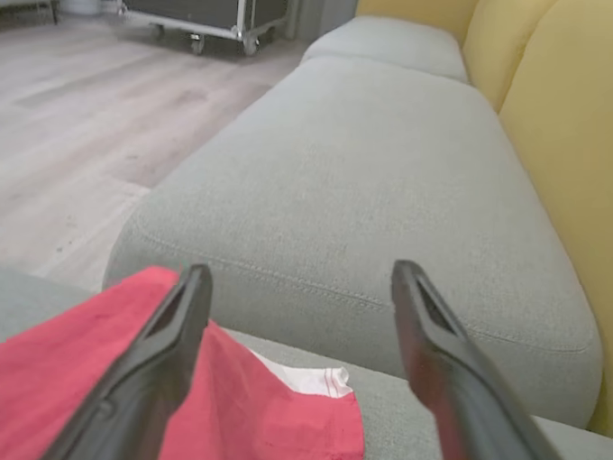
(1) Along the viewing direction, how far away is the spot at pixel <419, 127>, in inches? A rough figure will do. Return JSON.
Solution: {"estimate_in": 32}
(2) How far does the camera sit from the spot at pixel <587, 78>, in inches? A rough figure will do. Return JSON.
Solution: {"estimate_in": 30}
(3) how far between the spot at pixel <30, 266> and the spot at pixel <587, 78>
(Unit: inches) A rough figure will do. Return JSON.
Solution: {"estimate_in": 43}
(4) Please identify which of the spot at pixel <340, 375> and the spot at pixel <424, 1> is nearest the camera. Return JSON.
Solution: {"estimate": "spot at pixel <340, 375>"}
